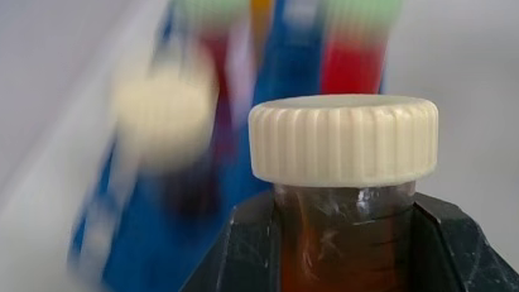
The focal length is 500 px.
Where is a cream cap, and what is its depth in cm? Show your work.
Position in the image: (317, 140)
Endpoints: (250, 141), (437, 141)
Size in the image = 437 - 250 = 187 px
True size ≈ 3.2 cm
Depth = focal length × true size / size in the image = 500 × 3.2 / 187 = 8.6 cm
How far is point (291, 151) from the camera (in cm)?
8.2
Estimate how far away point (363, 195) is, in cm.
8.0
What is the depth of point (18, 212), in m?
0.252
